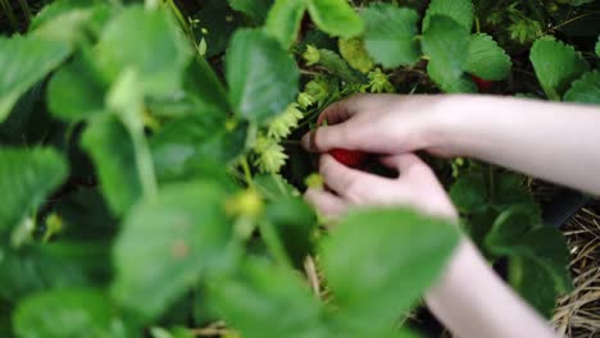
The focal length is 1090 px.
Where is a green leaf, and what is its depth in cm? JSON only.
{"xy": [169, 246], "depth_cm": 64.7}
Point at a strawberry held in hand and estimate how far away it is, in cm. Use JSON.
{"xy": [349, 156], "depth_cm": 89.6}
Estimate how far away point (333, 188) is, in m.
0.874
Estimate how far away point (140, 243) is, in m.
0.642
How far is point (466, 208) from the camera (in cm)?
88.6
